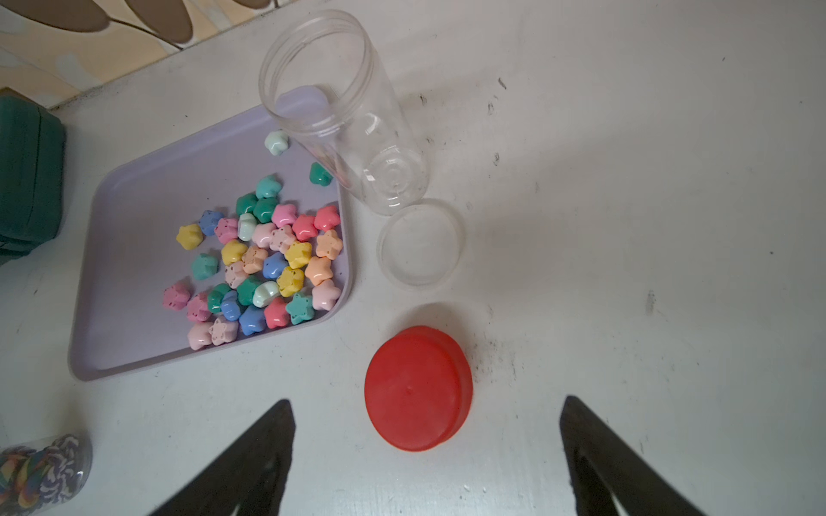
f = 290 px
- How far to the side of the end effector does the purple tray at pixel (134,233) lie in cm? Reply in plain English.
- To line the gripper up with the purple tray, it needs to move 32.3 centimetres to the left.
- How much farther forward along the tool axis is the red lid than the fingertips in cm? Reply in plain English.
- In the pointing direction, the distance still to close between the jaws and the red lid is 6.4 centimetres.
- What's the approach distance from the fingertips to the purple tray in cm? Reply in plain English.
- The axial distance from the jaws to the purple tray is 23.2 centimetres.
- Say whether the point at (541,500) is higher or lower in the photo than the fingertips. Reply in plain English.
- In the photo, the point at (541,500) appears lower than the fingertips.
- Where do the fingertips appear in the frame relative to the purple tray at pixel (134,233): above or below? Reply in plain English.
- In the frame, the fingertips are below the purple tray at pixel (134,233).
